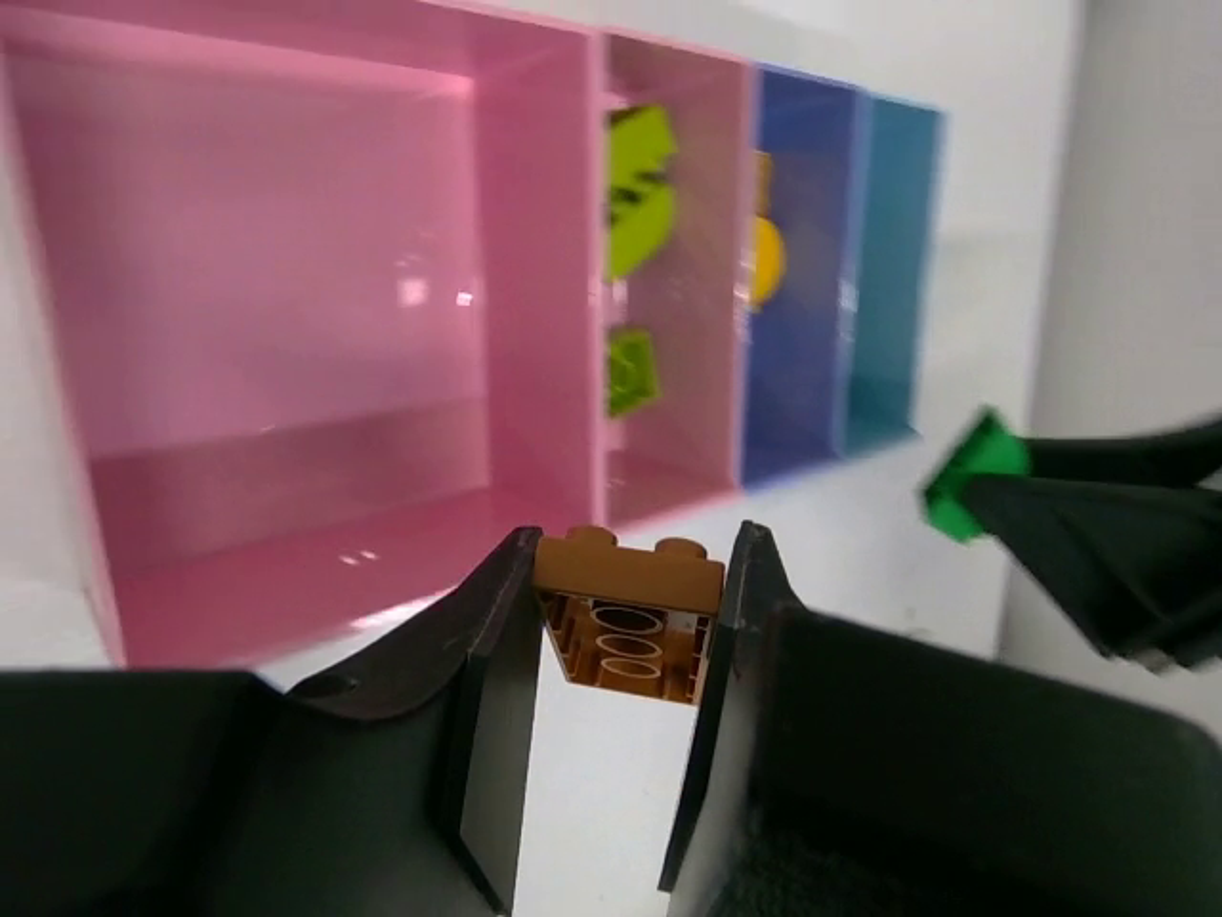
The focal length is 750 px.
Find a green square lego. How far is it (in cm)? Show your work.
Pixel: (634, 390)
Edge pixels: (632, 329), (632, 409)
Apparent size = 409 - 329 = 80 px
Actual size: about 3.5 cm
Depth = focal length * actual size / apparent size = 750 * 3.5 / 80 = 32.8 cm
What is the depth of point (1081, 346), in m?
0.722
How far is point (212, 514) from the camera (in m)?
0.245
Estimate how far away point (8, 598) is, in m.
0.215
